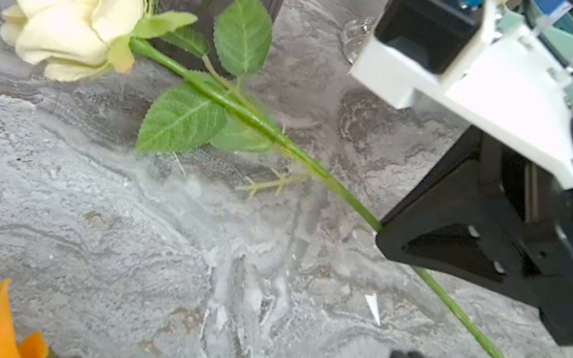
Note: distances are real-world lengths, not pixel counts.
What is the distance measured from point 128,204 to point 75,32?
10.0 cm

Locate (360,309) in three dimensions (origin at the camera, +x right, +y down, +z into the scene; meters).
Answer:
(0.043, 0.073, 0.311)

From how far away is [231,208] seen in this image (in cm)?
29.4

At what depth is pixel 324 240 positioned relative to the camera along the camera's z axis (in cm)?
32.3

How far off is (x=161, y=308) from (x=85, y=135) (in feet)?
0.331

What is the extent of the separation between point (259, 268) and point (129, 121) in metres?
0.115

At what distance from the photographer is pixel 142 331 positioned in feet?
0.769

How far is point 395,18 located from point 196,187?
17.0 cm

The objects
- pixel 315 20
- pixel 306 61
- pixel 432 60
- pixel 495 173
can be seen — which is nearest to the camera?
pixel 432 60

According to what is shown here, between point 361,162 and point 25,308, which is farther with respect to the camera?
point 361,162

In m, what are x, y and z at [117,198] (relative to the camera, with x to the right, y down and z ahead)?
(-0.094, 0.010, 0.257)

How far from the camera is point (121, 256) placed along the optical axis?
244 millimetres

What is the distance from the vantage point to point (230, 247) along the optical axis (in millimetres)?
281

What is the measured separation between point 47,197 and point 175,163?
0.078 meters

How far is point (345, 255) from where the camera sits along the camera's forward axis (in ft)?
1.069

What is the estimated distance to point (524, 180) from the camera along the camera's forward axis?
0.626ft

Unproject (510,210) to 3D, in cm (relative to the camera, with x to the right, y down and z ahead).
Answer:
(8.0, 0.9, 18.4)

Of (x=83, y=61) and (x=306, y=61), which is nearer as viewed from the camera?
(x=83, y=61)

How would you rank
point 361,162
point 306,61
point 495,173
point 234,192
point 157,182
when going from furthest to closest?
1. point 306,61
2. point 361,162
3. point 234,192
4. point 157,182
5. point 495,173

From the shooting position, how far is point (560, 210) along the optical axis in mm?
179

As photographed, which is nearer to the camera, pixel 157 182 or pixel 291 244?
pixel 157 182

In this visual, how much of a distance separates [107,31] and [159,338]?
0.459ft

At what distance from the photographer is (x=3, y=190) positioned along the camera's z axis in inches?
8.88
